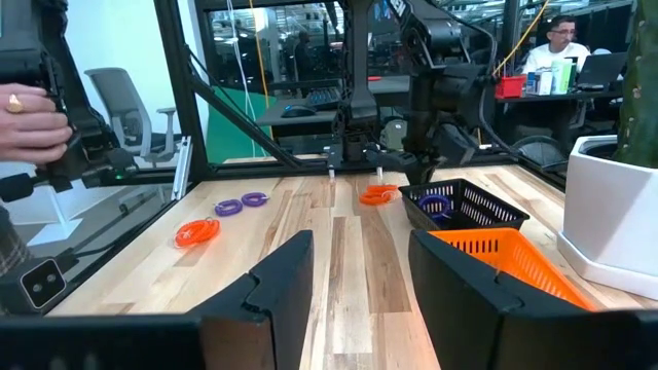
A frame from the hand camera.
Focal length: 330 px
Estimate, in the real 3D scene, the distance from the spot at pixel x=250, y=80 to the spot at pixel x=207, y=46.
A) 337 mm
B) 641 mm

B) 641 mm

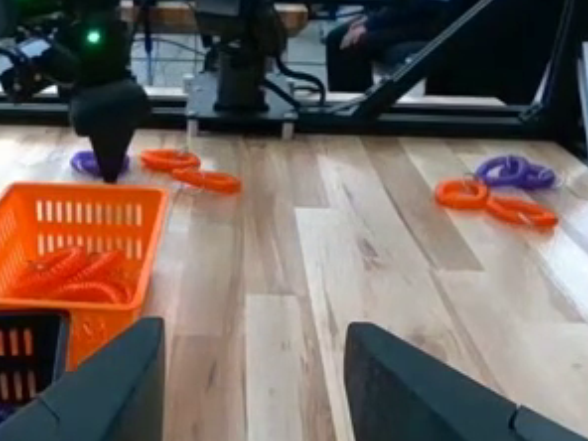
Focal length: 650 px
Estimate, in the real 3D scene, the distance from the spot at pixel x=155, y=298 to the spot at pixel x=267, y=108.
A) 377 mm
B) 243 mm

A) 377 mm

